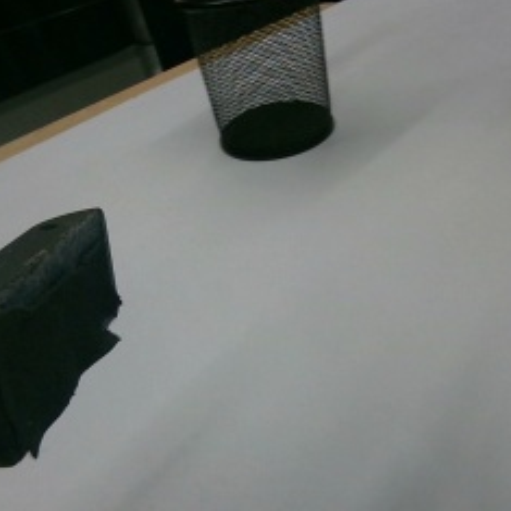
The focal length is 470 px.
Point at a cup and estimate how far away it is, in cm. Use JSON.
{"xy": [253, 27], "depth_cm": 26.5}
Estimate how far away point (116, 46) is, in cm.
173.9
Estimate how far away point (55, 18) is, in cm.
158.0
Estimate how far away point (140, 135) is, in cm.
38.6
